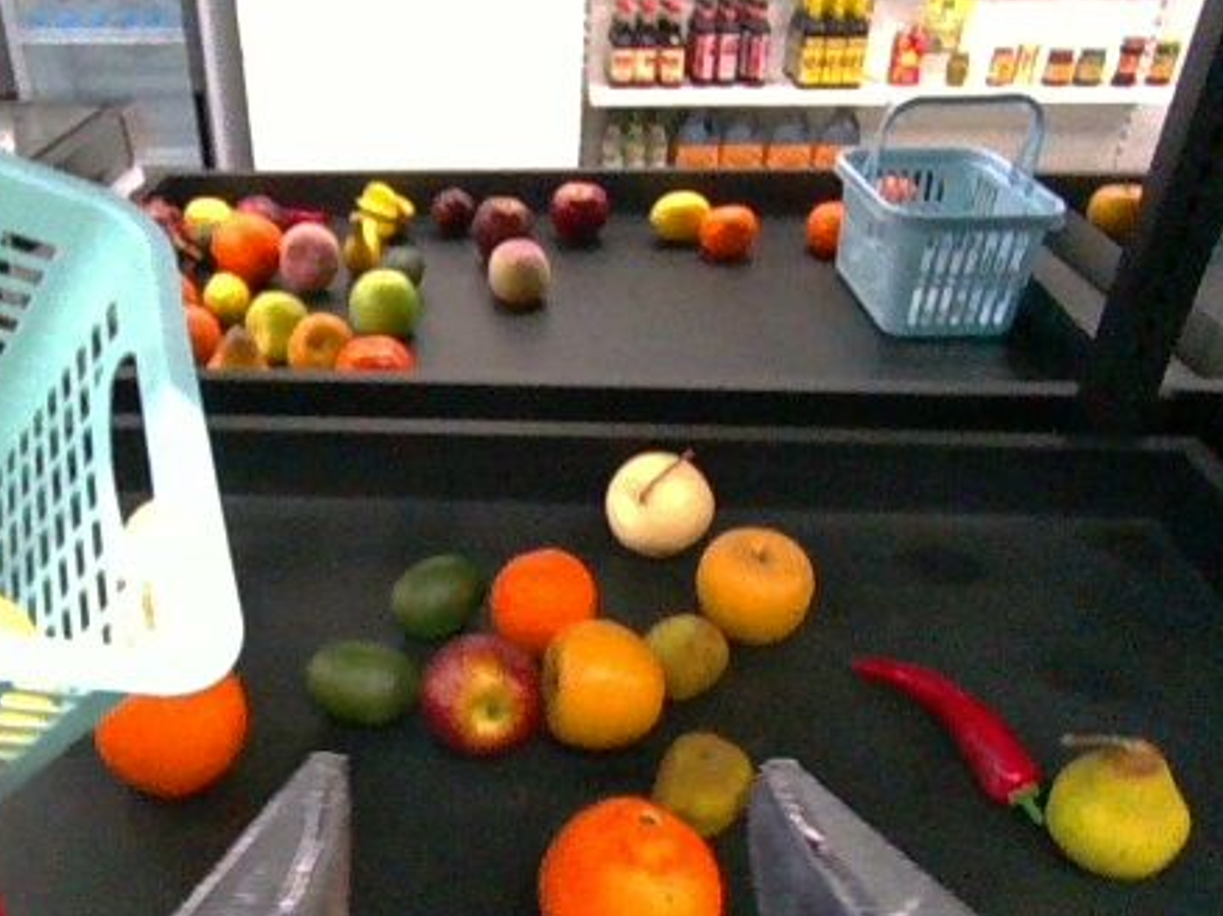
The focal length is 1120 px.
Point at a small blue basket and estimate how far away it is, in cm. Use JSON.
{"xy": [942, 222], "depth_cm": 133.9}
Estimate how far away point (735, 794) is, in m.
0.677
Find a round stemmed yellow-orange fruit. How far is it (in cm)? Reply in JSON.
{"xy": [758, 587], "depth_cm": 83.5}
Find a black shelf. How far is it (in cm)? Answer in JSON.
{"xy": [1149, 565], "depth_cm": 93.8}
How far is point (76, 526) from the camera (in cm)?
52.1
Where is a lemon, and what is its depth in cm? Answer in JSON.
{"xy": [1118, 811], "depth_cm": 63.8}
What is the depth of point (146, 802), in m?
0.721
